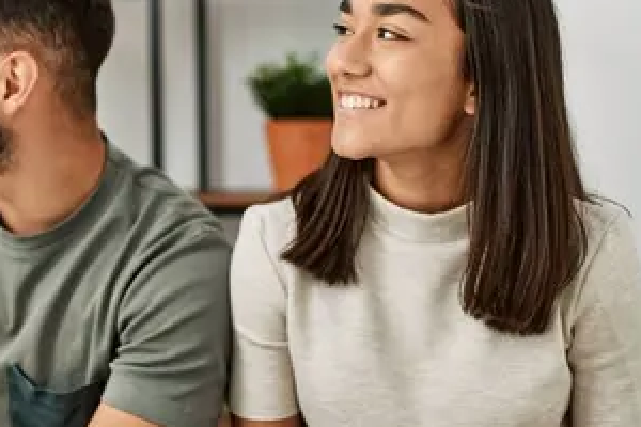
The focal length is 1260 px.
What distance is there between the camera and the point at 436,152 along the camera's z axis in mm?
1169

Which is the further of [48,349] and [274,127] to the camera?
[274,127]

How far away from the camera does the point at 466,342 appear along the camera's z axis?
111 centimetres

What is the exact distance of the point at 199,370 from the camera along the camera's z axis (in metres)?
1.15

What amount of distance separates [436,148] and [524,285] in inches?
6.3

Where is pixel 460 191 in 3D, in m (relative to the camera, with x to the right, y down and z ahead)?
(0.13, -0.02, 1.17)

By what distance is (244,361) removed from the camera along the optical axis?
3.81ft

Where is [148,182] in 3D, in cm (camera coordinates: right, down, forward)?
(-18, -3, 128)

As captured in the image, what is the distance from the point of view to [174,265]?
1178 mm

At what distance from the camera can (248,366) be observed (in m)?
1.16

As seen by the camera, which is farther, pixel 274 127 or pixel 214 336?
pixel 274 127

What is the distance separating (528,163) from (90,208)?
0.43m

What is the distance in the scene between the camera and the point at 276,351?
1.15 m

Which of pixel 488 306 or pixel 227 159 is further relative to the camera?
pixel 227 159

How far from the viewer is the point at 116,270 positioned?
1200mm

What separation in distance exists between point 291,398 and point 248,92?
61.7 inches

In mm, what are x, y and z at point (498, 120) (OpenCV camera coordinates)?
(157, -82, 1117)

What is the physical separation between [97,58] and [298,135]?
3.36ft

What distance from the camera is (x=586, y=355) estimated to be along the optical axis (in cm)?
114

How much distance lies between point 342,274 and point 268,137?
1254 millimetres

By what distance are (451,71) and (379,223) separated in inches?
6.0
